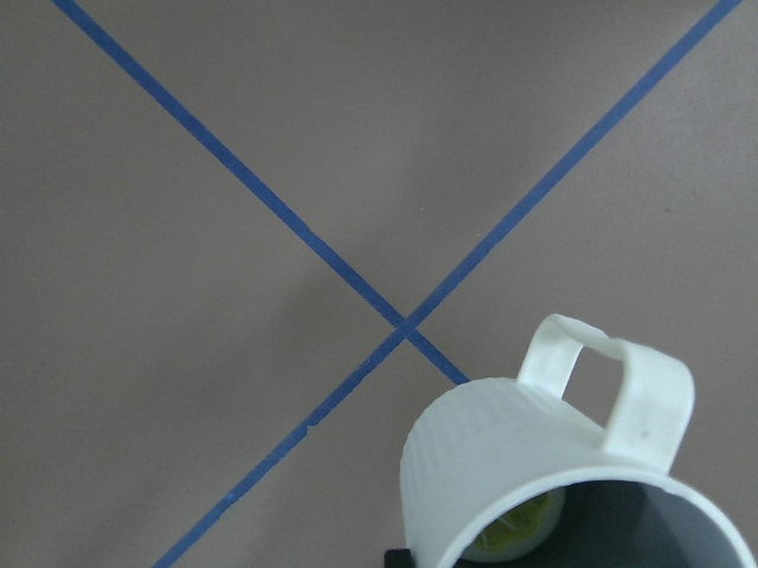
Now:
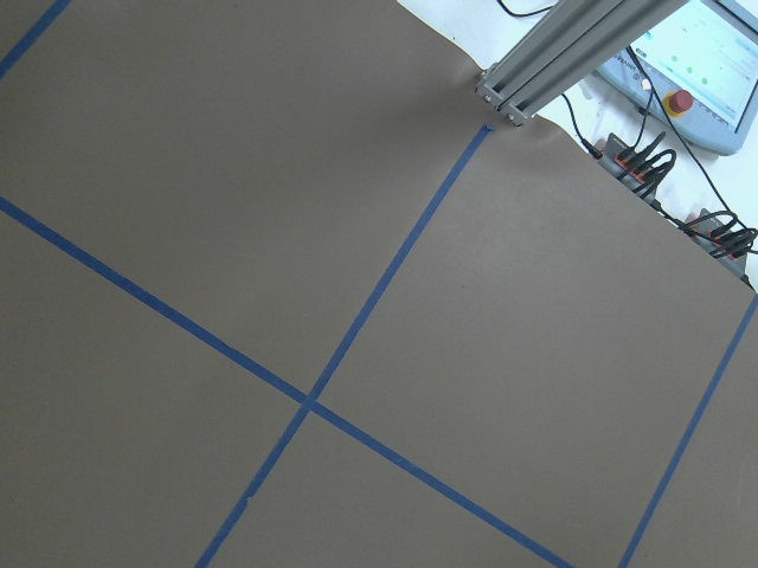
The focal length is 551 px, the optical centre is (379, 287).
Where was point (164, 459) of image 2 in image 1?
[214, 358]
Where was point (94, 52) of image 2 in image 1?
out of view
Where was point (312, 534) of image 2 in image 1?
[379, 488]
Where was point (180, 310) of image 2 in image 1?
[257, 173]
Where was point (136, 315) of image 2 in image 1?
[201, 169]
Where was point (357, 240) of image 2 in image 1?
[521, 112]
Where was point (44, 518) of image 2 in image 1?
[75, 394]
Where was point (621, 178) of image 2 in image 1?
out of view
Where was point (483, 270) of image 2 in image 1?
[708, 191]
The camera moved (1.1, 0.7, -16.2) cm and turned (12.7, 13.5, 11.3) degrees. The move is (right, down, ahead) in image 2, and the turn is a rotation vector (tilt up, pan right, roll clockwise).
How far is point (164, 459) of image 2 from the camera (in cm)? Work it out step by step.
In image 1: (214, 358)
Lens distortion: small
Corrected for the turn = (214, 358) rotated by (-12.7, -13.5, -11.3) degrees = (76, 555)
Shift in y = 555 - 459 = 96 px
Pixels from centre = 555 - 287 = 268 px
Depth = (focal length · move down - pixels from centre · move ahead) / shift = (551 · 0.7 - 268 · (-16.2)) / 96 = (385.7 - (-4341.6)) / 96 = 4727.3 / 96 = 49.2 cm
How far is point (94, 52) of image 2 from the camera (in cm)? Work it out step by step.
In image 1: out of view, so can't triangulate
Estimated depth ≈ 51.1 cm
